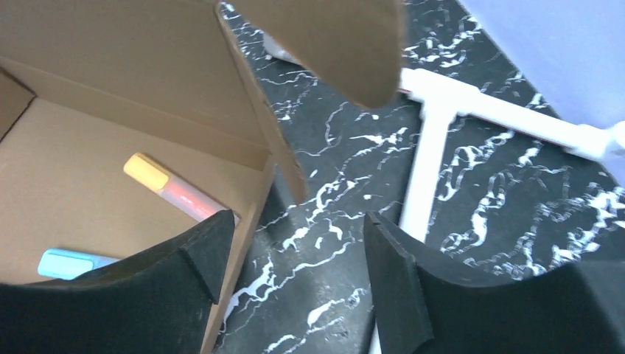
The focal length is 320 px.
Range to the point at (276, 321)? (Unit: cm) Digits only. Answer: 28.7
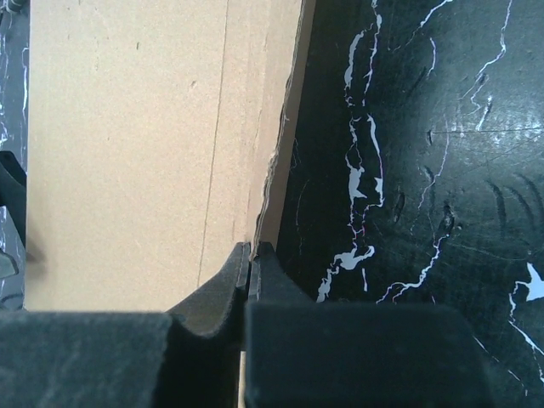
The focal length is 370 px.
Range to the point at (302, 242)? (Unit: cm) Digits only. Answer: 20.5
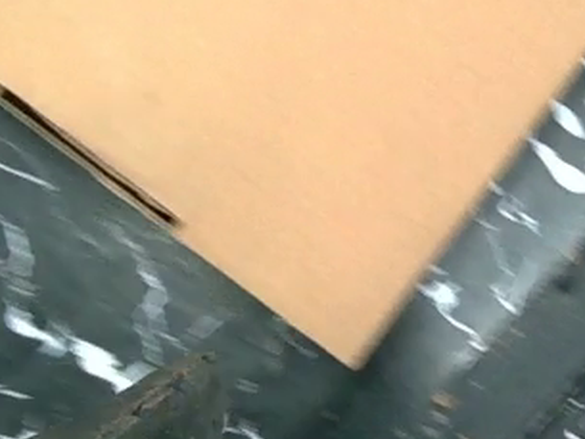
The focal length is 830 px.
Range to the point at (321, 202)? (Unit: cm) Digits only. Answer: 23.0
